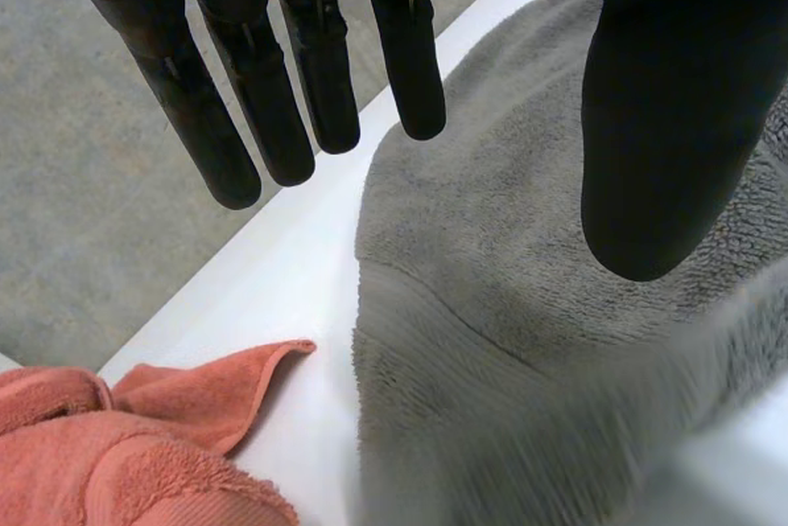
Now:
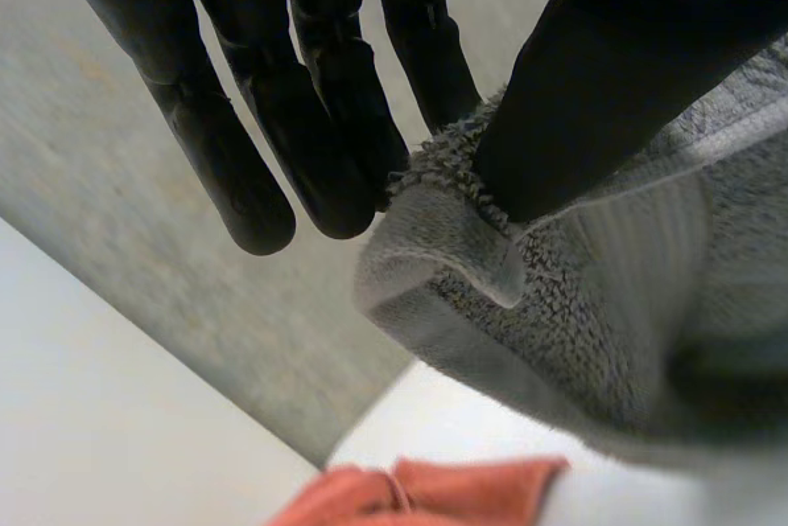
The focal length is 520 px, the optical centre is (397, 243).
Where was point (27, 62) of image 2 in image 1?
out of view
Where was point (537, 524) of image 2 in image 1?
[267, 416]
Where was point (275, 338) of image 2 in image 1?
[7, 235]
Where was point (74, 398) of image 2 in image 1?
out of view
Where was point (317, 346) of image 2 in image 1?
[70, 247]
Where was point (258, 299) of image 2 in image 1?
out of view
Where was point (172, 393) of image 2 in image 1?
out of view
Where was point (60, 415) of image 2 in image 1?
out of view
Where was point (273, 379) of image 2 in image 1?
[8, 287]
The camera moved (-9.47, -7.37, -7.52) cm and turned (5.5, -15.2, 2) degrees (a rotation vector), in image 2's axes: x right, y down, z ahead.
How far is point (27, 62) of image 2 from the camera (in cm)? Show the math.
Same point in image 1: out of view, so can't triangulate
Depth ≈ 64.7 cm
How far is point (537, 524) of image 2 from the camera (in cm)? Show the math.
Same point in image 1: (267, 416)
Lens distortion: small
Without the rotation = (267, 416) rotated by (-5.5, 15.2, -2) degrees = (412, 470)
Parallax in x = 412 - 537 = -125 px
Pixels from centre = 412 - 397 = 15 px
Depth = (focal length · move right - pixels from centre · move ahead) / parallax = (520 · (-9.47) - 15 · (-7.52)) / (-125) = (-4924.4 - (-112.8)) / (-125) = -4811.6 / (-125) = 38.5 cm
